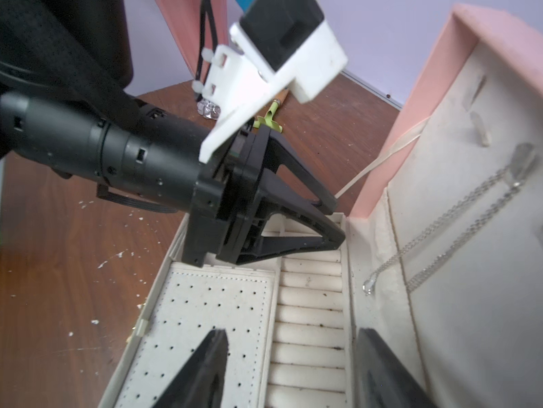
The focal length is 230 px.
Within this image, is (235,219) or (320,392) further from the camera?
(320,392)

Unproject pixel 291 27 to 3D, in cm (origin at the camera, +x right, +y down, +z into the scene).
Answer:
(0.9, -7.2, 10.0)

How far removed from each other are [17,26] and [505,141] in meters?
0.228

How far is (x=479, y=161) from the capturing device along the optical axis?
13.7cm

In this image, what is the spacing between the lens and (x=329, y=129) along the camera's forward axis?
18.55 inches

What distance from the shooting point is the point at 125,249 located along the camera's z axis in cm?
32.0

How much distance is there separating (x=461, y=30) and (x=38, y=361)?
45.9 cm

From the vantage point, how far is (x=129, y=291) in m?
0.286

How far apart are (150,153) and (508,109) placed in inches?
7.95

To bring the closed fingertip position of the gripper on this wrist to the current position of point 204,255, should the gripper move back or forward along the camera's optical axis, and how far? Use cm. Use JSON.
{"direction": "forward", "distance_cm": 4.9}

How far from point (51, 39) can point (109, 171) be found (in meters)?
0.061

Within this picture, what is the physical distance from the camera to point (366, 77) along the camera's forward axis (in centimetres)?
55.7

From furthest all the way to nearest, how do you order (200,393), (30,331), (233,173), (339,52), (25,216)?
1. (25,216)
2. (30,331)
3. (233,173)
4. (339,52)
5. (200,393)

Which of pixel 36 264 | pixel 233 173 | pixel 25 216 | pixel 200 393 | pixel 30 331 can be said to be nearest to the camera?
pixel 200 393

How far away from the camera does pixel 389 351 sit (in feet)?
0.234

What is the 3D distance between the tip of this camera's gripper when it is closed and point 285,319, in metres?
0.170

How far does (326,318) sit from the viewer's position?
247 millimetres

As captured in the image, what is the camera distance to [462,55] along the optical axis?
15.2cm

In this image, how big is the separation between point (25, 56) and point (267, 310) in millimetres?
253

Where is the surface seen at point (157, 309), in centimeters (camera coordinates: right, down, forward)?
(-13.3, 11.4, 27.1)

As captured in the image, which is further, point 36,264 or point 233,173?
point 36,264

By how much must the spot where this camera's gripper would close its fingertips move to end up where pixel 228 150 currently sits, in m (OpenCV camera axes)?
(-0.030, -0.081, 0.045)

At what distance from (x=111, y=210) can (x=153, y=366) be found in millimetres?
226

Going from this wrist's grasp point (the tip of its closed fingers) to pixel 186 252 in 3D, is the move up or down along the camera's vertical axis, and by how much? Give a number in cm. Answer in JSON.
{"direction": "up", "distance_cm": 2.3}

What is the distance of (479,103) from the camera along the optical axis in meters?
0.142

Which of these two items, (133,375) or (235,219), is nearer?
(235,219)

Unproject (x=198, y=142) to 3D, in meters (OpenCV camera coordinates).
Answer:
(-0.044, -0.035, 0.140)
